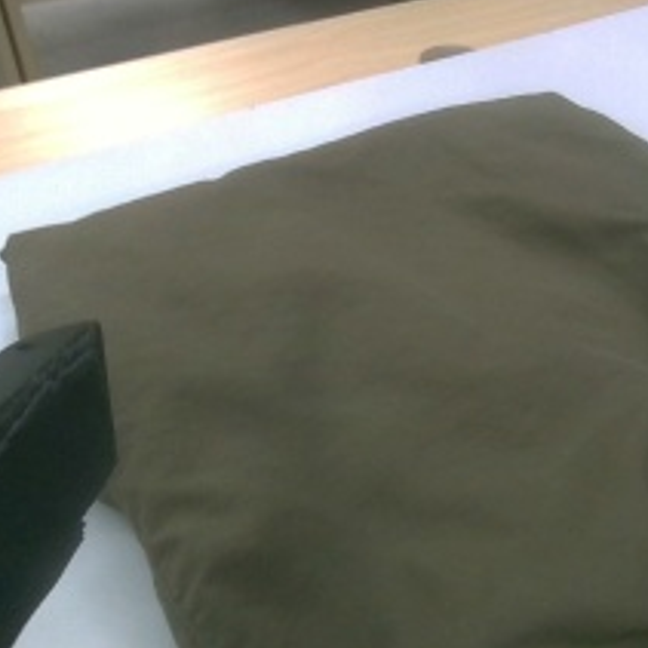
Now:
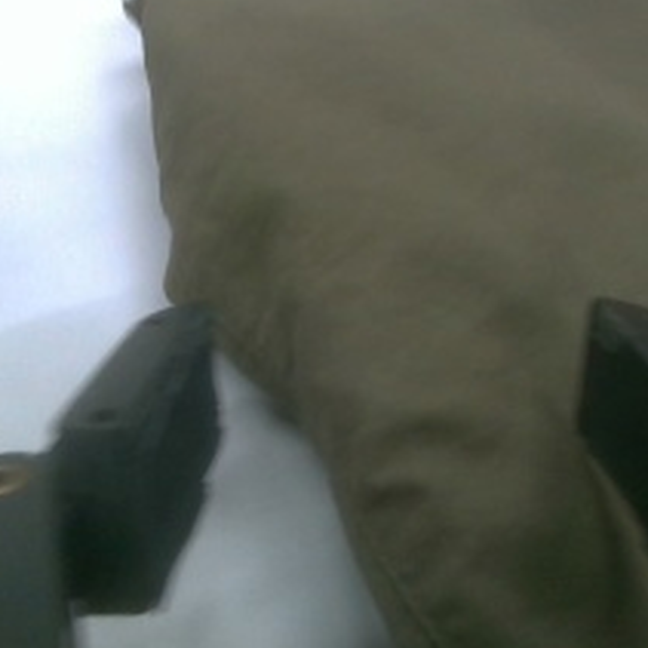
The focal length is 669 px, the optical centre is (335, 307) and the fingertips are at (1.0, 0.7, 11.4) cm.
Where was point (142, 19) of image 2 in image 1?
[9, 265]
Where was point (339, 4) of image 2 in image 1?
[144, 228]
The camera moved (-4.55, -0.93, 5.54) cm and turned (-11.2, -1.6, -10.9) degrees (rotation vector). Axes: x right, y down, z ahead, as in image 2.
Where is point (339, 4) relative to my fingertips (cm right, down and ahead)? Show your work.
In image 1: (144, 228)
Lens distortion: small
Corrected for the turn = (144, 228) rotated by (11.2, 1.6, 10.9) degrees = (187, 57)
Parallax in x = 187 − 339 = -152 px
Pixels from centre = 187 − 335 = -148 px
Depth = (focal length × move right − pixels from centre × move ahead) ÷ parallax = (669 × (-4.55) − (-148) × 5.54) ÷ (-152) = (-3043.95 − (-819.92)) ÷ (-152) = -2224.03 ÷ (-152) = 14.6 cm
Right of the camera = (x − centre x) × depth ÷ focal length = (339 − 335) × 14.6 ÷ 669 = 0.1 cm
Down from the camera = (y − centre y) × depth ÷ focal length = (4 − 307) × 14.6 ÷ 669 = -6.6 cm
From the fingertips = (right, down, depth) − fingertips = (0.1, -6.6, 14.6) − (1.0, 0.7, 11.4) = (-0.9, -7.3, 3.2) cm
Would closing now pinch that exact spot? no
